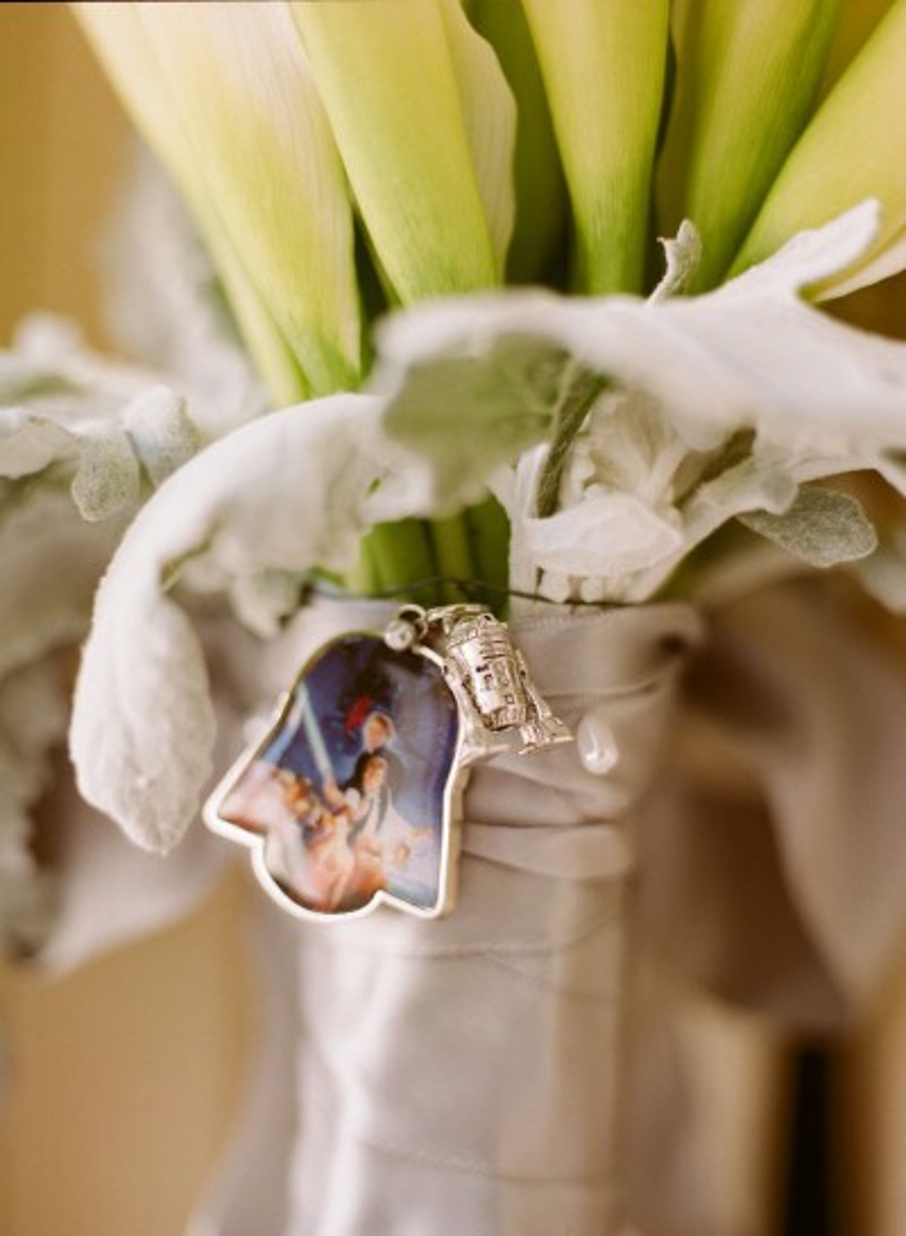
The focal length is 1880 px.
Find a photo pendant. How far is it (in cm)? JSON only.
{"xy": [381, 764], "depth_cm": 20.7}
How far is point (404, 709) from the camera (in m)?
0.207
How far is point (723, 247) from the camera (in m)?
0.210
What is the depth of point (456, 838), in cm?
20.6
